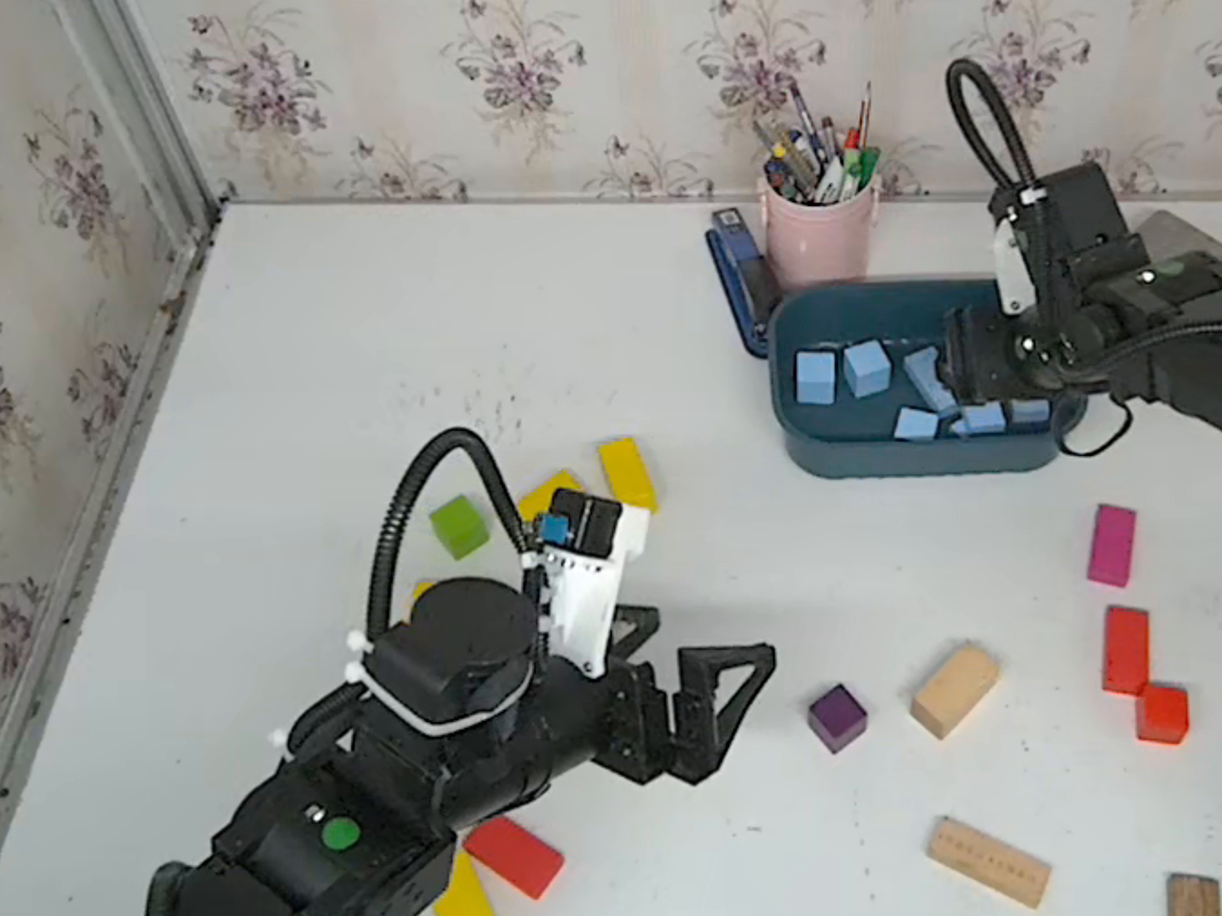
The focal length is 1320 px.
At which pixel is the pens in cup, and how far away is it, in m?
(815, 167), 1.125 m
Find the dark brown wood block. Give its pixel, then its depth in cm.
(1193, 902), 82.6 cm
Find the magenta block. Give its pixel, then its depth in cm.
(1112, 533), 100.2 cm
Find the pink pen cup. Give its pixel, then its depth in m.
(804, 245), 1.132 m
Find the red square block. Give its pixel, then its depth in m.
(1163, 712), 0.902 m
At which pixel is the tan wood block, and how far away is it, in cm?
(971, 668), 91.9 cm
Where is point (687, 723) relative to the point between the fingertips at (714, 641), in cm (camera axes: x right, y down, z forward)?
-0.8, 1.8, -9.9
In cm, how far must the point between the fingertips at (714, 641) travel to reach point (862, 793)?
19.3
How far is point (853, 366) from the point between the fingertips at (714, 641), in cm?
34.8
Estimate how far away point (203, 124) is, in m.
1.178
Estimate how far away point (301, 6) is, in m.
1.103
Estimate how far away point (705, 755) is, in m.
0.673
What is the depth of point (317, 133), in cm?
120.0
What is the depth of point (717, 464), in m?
1.034
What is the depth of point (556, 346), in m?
1.117
